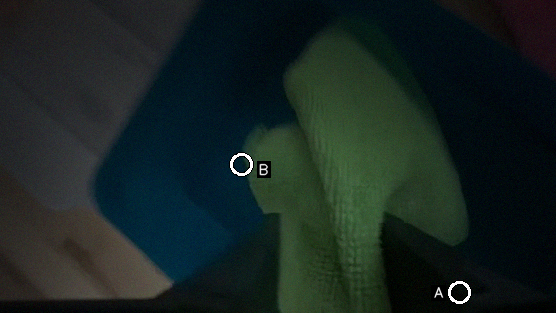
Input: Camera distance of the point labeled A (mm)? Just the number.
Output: 58
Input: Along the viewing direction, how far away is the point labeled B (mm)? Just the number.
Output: 247
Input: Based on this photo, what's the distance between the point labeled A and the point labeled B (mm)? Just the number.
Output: 198
